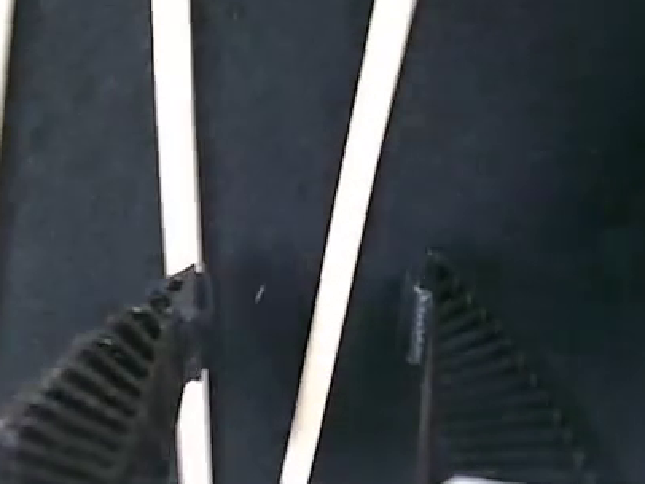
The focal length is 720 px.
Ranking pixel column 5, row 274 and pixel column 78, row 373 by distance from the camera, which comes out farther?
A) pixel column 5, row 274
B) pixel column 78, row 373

A

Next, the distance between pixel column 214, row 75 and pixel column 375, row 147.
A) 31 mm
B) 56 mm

A

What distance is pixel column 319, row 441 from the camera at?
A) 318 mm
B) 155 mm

B

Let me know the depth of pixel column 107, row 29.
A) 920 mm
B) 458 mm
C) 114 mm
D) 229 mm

C

